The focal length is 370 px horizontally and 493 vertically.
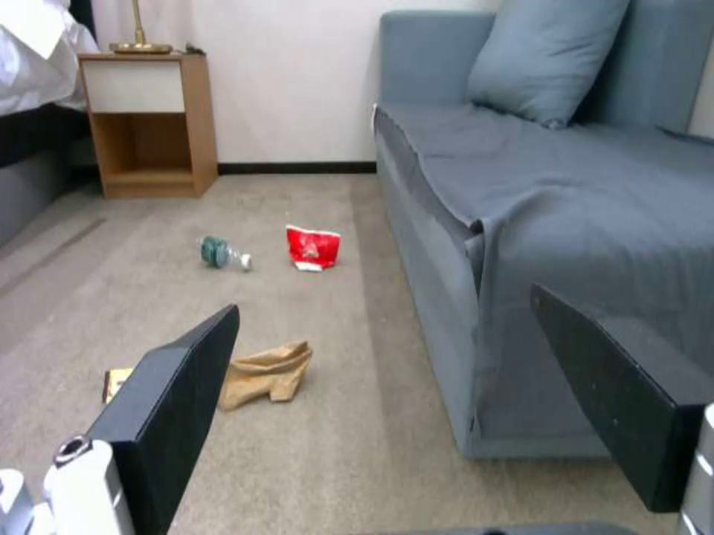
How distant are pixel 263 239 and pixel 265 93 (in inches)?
31.13

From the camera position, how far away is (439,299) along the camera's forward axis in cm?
60.8

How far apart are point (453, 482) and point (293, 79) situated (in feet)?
5.26

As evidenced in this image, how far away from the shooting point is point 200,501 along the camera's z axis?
1.697ft

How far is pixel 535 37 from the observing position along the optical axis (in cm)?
114.5

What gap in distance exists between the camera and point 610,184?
580mm

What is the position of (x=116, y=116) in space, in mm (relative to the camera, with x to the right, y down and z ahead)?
(-1054, -485, 1605)

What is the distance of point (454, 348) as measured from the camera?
0.54 metres

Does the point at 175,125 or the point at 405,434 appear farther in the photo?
the point at 175,125

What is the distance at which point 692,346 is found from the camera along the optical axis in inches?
17.00

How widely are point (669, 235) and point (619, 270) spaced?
0.08m

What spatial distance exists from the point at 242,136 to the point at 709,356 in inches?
71.34

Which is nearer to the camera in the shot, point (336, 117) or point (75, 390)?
point (75, 390)

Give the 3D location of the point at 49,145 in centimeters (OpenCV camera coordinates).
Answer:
(-114.6, -33.1, 136.5)

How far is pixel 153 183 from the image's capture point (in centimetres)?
157.3

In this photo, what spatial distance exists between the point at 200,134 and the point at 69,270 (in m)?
0.73

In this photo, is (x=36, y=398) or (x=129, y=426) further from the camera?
(x=36, y=398)

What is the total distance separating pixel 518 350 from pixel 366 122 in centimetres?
157.4

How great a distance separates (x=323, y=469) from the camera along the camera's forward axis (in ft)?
1.84

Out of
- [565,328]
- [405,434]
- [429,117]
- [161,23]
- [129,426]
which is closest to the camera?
[129,426]

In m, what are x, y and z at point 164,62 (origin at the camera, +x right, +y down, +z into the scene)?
(-0.743, -0.584, 1.418)

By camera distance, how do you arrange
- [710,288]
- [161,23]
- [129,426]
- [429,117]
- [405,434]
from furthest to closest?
[161,23]
[429,117]
[405,434]
[710,288]
[129,426]

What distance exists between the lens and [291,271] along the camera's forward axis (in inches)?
42.11
